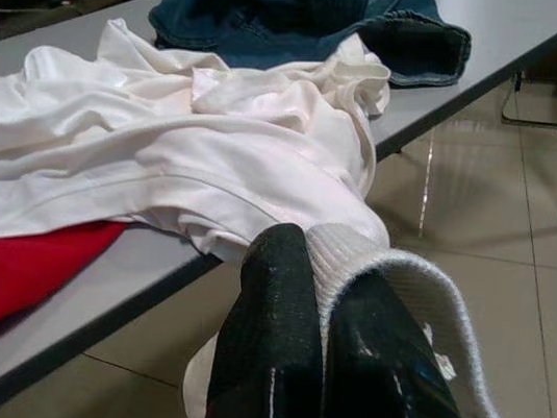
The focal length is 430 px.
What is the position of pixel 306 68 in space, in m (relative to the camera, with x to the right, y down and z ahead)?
(0.024, -0.121, 0.360)

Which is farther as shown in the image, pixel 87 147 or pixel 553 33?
pixel 553 33

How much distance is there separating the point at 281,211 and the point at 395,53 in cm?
23.3

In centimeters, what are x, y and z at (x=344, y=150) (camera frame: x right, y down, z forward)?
(4.4, -3.9, 28.0)

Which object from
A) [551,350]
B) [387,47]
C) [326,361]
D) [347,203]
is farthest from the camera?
[551,350]

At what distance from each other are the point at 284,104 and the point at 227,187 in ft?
0.280

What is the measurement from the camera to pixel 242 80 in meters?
0.295

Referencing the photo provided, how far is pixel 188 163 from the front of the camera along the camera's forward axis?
0.250 metres

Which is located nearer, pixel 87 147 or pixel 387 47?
pixel 87 147

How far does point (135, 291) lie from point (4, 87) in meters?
0.167

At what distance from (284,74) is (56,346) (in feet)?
0.837

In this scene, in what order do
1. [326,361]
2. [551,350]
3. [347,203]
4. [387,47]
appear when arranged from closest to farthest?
1. [326,361]
2. [347,203]
3. [387,47]
4. [551,350]

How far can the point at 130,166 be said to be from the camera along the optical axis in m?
0.265

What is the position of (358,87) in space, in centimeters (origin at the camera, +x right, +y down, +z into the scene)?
(5.9, -9.0, 31.1)

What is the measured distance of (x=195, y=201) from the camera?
24.3 centimetres

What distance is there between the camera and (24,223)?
251mm

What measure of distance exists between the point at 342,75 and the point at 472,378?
11.37 inches

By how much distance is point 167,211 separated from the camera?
0.258 m

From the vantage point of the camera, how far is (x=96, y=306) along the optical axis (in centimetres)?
22.6

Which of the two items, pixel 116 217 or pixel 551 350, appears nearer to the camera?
pixel 116 217

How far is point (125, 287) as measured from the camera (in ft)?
0.772

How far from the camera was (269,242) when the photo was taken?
8.1 cm

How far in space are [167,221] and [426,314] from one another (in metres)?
0.210
